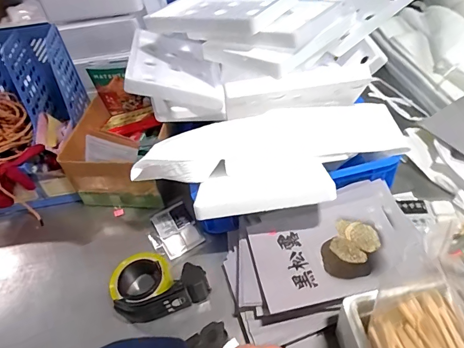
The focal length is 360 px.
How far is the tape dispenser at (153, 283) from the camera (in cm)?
62.9
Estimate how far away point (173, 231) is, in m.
0.73
